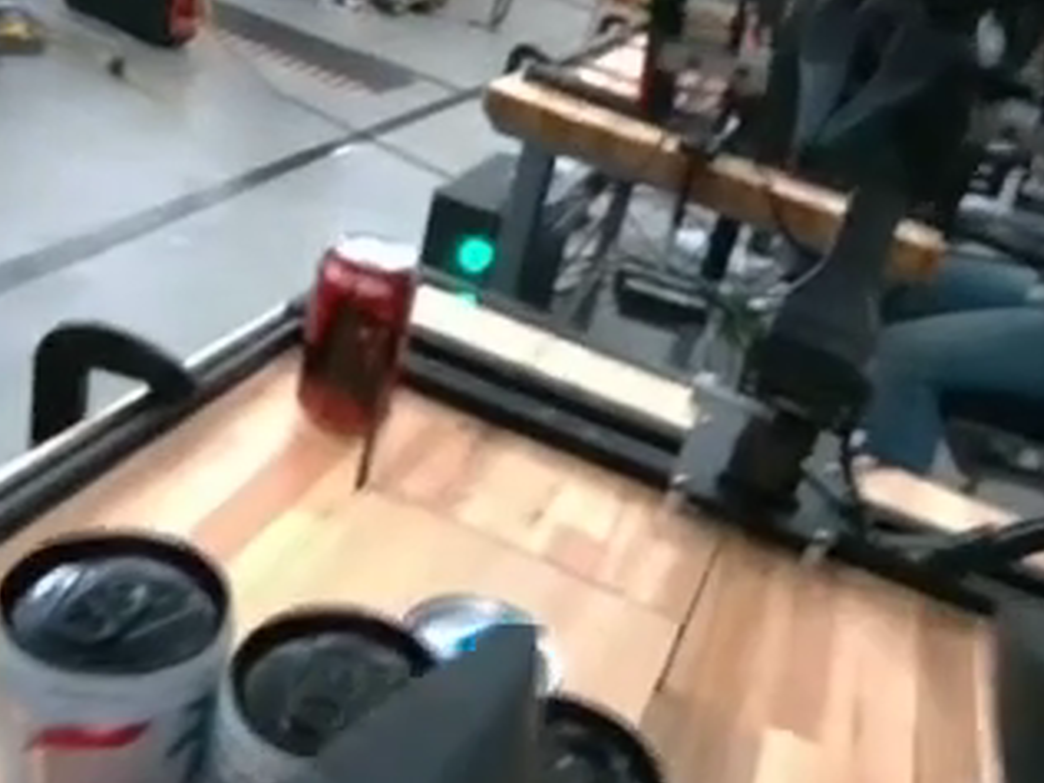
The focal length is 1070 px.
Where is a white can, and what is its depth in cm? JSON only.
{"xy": [322, 662], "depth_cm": 27.0}
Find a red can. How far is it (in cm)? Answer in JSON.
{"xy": [358, 315], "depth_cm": 68.0}
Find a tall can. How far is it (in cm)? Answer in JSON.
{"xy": [110, 632], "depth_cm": 25.7}
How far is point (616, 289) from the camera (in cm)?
270.7
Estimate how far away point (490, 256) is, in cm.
224.2
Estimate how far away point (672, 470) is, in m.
0.789
